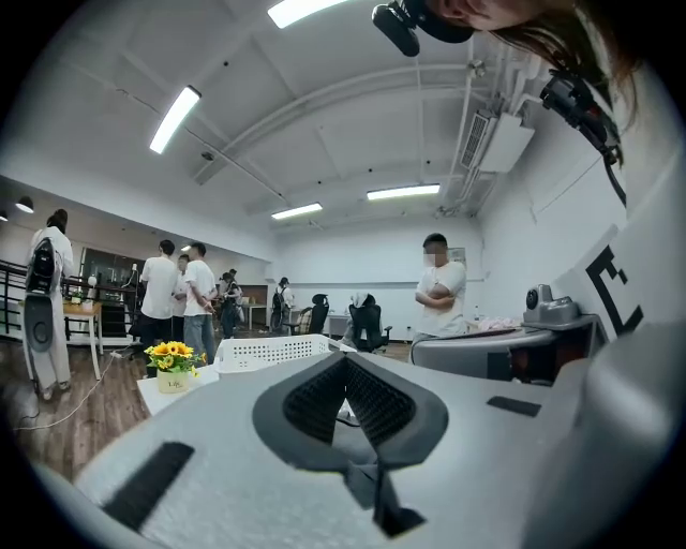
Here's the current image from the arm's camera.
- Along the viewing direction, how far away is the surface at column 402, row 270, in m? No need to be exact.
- Approximately 3.89m.
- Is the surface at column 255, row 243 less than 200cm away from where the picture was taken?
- No.
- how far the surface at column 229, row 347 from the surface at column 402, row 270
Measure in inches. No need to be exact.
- It comes to 155in.
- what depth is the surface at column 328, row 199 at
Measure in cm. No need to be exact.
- The surface at column 328, row 199 sits about 378cm away.
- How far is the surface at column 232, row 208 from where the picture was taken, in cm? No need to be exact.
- Somewhere near 362cm.
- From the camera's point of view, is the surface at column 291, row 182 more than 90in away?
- Yes.
